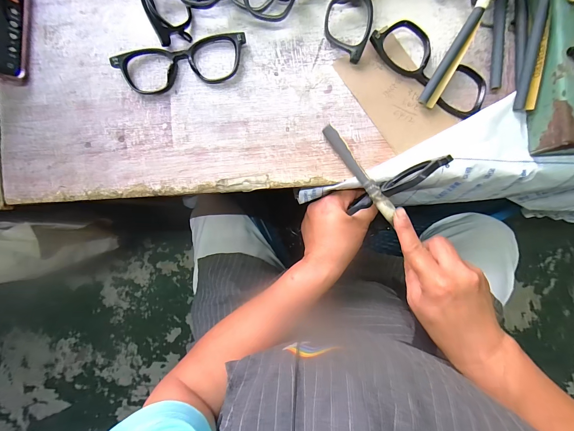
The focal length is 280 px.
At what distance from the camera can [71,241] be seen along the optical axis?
0.524 m

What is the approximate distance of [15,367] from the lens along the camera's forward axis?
1.052m

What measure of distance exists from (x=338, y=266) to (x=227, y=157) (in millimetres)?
166

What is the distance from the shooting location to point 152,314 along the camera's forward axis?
3.393 ft

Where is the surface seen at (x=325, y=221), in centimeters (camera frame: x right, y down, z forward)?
(4.1, 0.7, 30.0)

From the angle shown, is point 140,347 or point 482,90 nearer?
point 482,90

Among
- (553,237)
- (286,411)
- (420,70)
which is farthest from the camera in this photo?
(553,237)

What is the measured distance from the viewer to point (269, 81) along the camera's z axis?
30.2cm

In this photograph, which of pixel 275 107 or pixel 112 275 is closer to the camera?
pixel 275 107

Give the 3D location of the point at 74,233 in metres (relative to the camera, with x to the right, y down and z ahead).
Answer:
(-0.404, 0.034, 0.532)

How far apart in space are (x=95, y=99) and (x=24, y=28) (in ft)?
0.352

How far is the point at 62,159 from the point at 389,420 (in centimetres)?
38.0

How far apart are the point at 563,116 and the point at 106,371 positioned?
1.380m

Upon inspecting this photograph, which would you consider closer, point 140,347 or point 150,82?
point 150,82

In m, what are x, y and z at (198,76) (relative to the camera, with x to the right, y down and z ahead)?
(-0.095, -0.150, 0.302)

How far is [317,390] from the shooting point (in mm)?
169

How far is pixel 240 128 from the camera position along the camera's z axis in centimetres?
30.2

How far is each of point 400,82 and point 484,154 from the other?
0.114m

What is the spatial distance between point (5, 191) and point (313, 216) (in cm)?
34.0

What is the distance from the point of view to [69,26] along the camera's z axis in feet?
1.011

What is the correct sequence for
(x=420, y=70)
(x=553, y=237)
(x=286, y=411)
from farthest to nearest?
(x=553, y=237) → (x=420, y=70) → (x=286, y=411)

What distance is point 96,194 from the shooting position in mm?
304

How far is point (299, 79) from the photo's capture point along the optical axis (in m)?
0.302
